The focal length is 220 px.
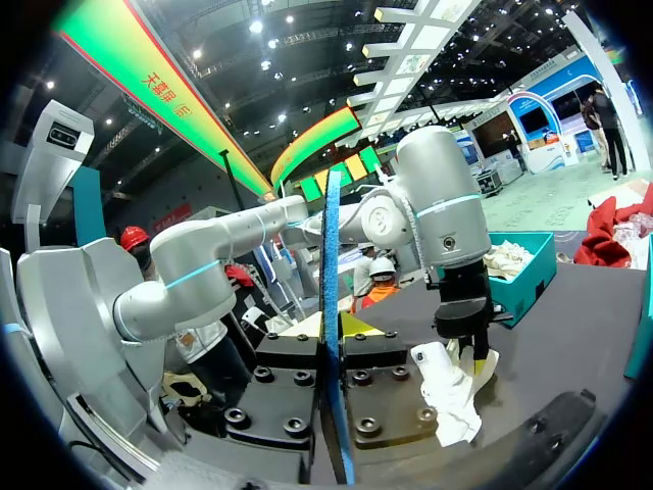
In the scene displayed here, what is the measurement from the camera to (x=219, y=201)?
22.367 feet

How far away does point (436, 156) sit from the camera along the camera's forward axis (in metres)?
0.238

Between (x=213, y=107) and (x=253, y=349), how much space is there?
6.410 metres

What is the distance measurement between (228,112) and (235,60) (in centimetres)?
187.7

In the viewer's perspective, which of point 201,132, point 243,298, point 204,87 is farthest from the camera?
point 201,132

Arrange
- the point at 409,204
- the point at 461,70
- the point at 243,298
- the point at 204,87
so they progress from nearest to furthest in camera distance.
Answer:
the point at 409,204
the point at 243,298
the point at 204,87
the point at 461,70

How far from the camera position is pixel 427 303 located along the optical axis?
75.4 centimetres

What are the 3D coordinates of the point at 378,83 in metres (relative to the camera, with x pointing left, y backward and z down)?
(-1.685, -6.267, -5.457)

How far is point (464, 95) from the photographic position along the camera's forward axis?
685.7cm

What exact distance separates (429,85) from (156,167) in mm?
10796

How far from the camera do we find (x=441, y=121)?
307.26 inches

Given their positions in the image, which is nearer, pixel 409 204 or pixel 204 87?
pixel 409 204

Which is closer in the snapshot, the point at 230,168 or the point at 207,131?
the point at 207,131

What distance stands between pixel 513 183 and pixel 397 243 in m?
6.688

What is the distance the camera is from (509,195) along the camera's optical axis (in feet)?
12.542

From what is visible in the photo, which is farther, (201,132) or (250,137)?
(250,137)

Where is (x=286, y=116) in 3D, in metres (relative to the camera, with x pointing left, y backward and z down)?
(1.590, -6.735, -4.174)

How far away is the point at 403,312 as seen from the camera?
78.2 cm

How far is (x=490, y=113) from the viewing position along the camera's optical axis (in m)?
4.941

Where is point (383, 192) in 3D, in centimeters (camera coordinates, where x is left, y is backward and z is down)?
(-7.0, -28.2, -5.7)

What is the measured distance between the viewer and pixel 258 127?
21.723 ft

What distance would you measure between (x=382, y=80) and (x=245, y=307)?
7736 mm

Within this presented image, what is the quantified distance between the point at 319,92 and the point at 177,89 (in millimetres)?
4567
